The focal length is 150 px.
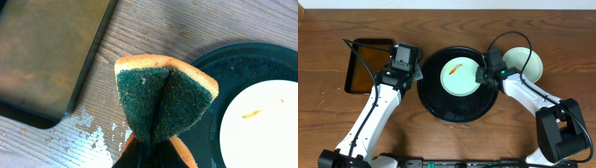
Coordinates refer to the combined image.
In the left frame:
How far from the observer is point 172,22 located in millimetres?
270

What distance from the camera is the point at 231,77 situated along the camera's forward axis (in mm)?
259

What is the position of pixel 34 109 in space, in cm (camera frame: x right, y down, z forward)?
(-18.3, 4.0, 23.6)

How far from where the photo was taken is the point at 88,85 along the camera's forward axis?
0.25 meters

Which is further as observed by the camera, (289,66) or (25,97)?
(289,66)

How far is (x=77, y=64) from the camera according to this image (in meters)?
0.25

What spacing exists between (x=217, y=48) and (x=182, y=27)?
7.2 cm

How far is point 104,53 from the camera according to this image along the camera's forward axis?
0.26 meters

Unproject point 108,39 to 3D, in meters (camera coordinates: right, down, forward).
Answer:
(-0.072, -0.077, 0.259)

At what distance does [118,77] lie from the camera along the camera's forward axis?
65mm

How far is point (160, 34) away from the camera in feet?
0.87

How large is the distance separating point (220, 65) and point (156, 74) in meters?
0.23

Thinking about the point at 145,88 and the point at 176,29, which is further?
the point at 176,29

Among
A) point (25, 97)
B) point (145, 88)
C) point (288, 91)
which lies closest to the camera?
point (145, 88)

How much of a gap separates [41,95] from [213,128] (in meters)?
0.28

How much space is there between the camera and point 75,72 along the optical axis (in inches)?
9.73
